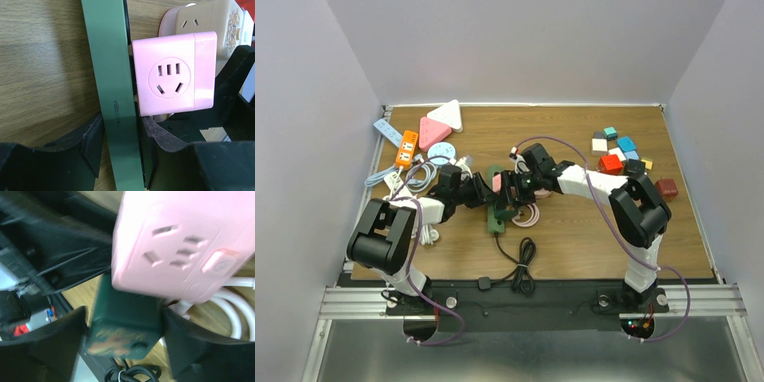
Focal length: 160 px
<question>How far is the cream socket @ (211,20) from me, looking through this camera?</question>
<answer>roughly 152 mm</answer>
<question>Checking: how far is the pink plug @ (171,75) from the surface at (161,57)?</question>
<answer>roughly 15 mm</answer>
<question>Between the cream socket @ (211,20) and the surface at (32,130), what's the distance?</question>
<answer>roughly 193 mm</answer>
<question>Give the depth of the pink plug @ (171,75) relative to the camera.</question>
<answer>roughly 114 mm</answer>
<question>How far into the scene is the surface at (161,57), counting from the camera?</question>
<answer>roughly 110 mm</answer>
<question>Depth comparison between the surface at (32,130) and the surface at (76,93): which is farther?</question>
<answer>the surface at (76,93)</answer>
